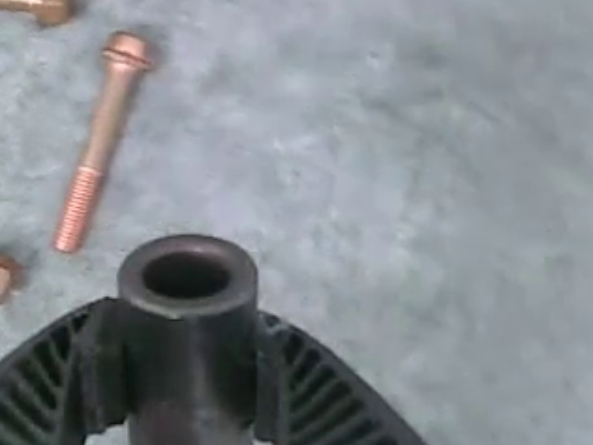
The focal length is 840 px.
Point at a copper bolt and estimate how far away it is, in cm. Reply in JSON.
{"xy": [128, 59], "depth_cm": 27.6}
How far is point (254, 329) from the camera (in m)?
0.12
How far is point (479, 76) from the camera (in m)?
0.30
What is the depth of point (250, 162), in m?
0.29
